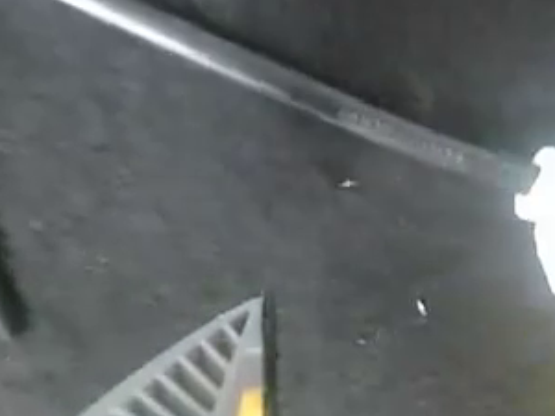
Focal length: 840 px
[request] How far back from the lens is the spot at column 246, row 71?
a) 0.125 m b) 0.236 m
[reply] a)
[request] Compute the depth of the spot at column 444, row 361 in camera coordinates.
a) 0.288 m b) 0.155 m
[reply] b)
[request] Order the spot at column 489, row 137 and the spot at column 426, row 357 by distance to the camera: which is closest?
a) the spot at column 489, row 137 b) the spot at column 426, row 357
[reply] a)
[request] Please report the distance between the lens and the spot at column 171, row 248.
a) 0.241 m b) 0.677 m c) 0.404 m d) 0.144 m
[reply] d)
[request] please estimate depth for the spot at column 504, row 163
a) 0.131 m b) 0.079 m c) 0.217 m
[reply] a)
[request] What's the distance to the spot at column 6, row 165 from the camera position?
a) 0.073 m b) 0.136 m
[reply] b)
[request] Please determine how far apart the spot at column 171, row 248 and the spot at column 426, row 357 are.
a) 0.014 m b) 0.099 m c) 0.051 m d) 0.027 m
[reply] c)
